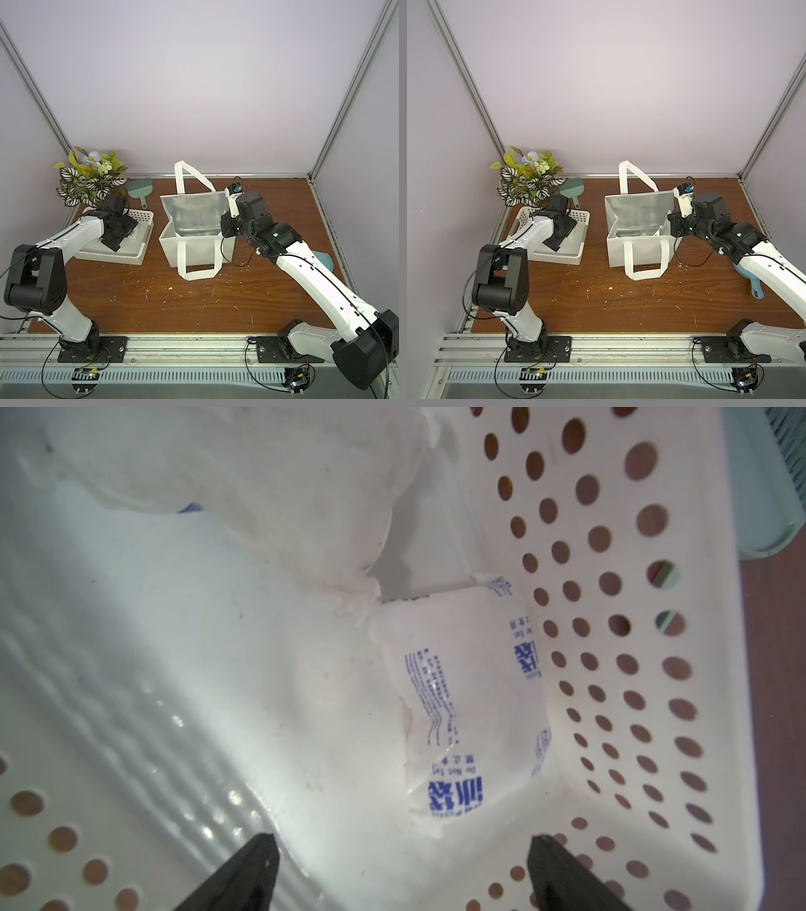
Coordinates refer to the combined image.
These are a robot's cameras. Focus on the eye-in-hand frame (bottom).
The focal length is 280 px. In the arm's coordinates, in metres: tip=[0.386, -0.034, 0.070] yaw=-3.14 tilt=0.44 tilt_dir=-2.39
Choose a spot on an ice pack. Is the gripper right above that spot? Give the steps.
Ice pack: at (470, 721)
Where the gripper would land: (373, 774)
Gap right in the image ≈ 0.035 m
Gap up in the image ≈ 0.030 m
Image right, in the arm's axes = (cos(yaw), sin(yaw)) = (cos(-3.14), sin(-3.14)) = (-1.000, -0.002)
Image up, in the arm's axes = (-sin(yaw), cos(yaw)) = (0.002, -1.000)
Move = gap right · image right + gap up · image up = 0.035 · (-1.000, -0.002) + 0.030 · (0.002, -1.000) = (-0.035, -0.030) m
Target = tip + move = (0.386, -0.034) + (-0.035, -0.030) = (0.351, -0.064) m
Distance to move = √((-0.035)² + (-0.030)²) = 0.046 m
Lined up (within 0.02 m)? 0.046 ≥ 0.02, so no
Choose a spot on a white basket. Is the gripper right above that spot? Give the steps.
White basket: at (611, 668)
Where the gripper would land: (373, 774)
Gap right in the image ≈ 0.087 m
Gap up in the image ≈ 0.051 m
Image right, in the arm's axes = (cos(yaw), sin(yaw)) = (cos(-3.14), sin(-3.14)) = (-1.000, -0.002)
Image up, in the arm's axes = (-sin(yaw), cos(yaw)) = (0.002, -1.000)
Move = gap right · image right + gap up · image up = 0.087 · (-1.000, -0.002) + 0.051 · (0.002, -1.000) = (-0.087, -0.051) m
Target = tip + move = (0.386, -0.034) + (-0.087, -0.051) = (0.299, -0.085) m
Distance to move = √((-0.087)² + (-0.051)²) = 0.101 m
Lined up (within 0.02 m)? 0.101 ≥ 0.02, so no
